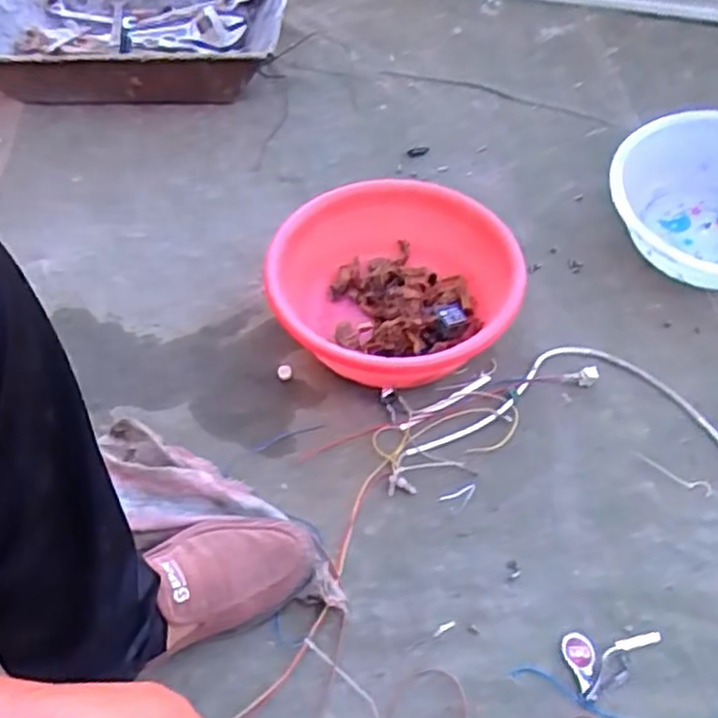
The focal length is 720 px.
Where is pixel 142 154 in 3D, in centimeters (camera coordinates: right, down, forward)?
(-30.1, -28.5, 100.5)

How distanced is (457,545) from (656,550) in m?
0.18

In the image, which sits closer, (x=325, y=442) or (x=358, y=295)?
(x=325, y=442)

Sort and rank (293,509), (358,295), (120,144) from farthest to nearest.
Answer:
(120,144), (358,295), (293,509)

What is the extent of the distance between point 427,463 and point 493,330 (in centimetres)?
14.5

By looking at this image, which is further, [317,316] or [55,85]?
[55,85]

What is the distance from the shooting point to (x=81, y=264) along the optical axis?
90.4 cm

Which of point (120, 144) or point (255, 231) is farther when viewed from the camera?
point (120, 144)

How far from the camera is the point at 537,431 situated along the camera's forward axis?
0.72 metres

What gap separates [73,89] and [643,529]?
3.106 ft

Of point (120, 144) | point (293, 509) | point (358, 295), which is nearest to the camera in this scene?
point (293, 509)

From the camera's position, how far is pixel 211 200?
0.94 m

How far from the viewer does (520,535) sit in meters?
0.67

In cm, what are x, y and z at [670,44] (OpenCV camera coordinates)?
(42.4, -42.8, 98.3)

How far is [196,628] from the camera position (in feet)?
1.93

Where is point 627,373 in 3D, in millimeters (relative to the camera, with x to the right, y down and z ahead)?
(278, 15, 745)

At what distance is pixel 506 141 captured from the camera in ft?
3.07

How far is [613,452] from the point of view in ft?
2.30

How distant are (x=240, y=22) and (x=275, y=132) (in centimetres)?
22.6

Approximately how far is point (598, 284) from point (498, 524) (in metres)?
0.31

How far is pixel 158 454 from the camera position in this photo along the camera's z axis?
2.348 ft

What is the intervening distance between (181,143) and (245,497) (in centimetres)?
55.3

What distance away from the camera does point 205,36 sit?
1084 mm
